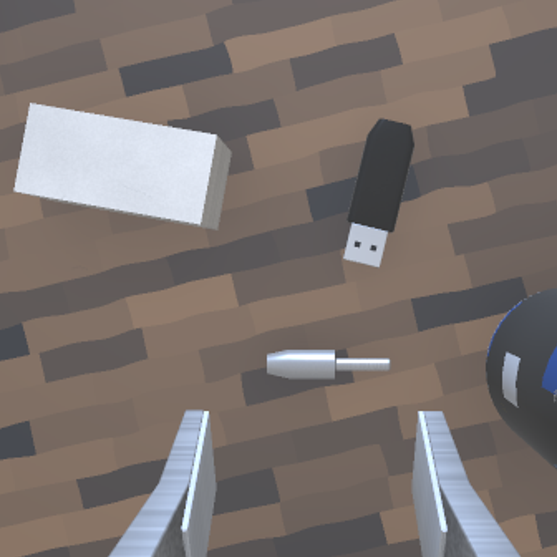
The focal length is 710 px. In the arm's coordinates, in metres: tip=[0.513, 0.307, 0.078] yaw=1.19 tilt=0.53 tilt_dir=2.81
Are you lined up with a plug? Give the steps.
Plug: at (319, 363)
Spot straight below the gripper: (319, 390)
Error right in the image ≈ -0.001 m
Error up in the image ≈ 0.009 m
Image right, in the arm's axes = (cos(yaw), sin(yaw)) = (cos(1.19), sin(1.19)) = (0.372, 0.928)
Image up, in the arm's axes = (-sin(yaw), cos(yaw)) = (-0.928, 0.372)
Move = error right * image right + error up * image up = -0.001 * (0.372, 0.928) + 0.009 * (-0.928, 0.372) = (-0.009, 0.002) m
Goal = tip + move = (0.513, 0.307) + (-0.009, 0.002) = (0.504, 0.309) m
Distance to move = sqrt((-0.009)^2 + 0.002^2) = 0.009 m
Lined up (within 0.02 m)? 0.009 < 0.02, so yes
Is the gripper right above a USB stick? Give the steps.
USB stick: at (378, 191)
Spot straight below the gripper: (319, 390)
Error right in the image ≈ 0.019 m
Error up in the image ≈ 0.065 m
Image right, in the arm's axes = (cos(yaw), sin(yaw)) = (cos(1.19), sin(1.19)) = (0.372, 0.928)
Image up, in the arm's axes = (-sin(yaw), cos(yaw)) = (-0.928, 0.372)
Move = error right * image right + error up * image up = 0.019 * (0.372, 0.928) + 0.065 * (-0.928, 0.372) = (-0.053, 0.042) m
Goal = tip + move = (0.513, 0.307) + (-0.053, 0.042) = (0.460, 0.349) m
Distance to move = sqrt((-0.053)^2 + 0.042^2) = 0.068 m
Lined up (within 0.02 m)? 0.068 >= 0.02, so no
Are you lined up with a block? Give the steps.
Block: at (123, 166)
Spot straight below the gripper: (319, 390)
Error right in the image ≈ -0.057 m
Error up in the image ≈ 0.070 m
Image right, in the arm's axes = (cos(yaw), sin(yaw)) = (cos(1.19), sin(1.19)) = (0.372, 0.928)
Image up, in the arm's axes = (-sin(yaw), cos(yaw)) = (-0.928, 0.372)
Move = error right * image right + error up * image up = -0.057 * (0.372, 0.928) + 0.070 * (-0.928, 0.372) = (-0.086, -0.027) m
Goal = tip + move = (0.513, 0.307) + (-0.086, -0.027) = (0.427, 0.280) m
Distance to move = sqrt((-0.086)^2 + (-0.027)^2) = 0.090 m
Lined up (within 0.02 m)? 0.090 >= 0.02, so no
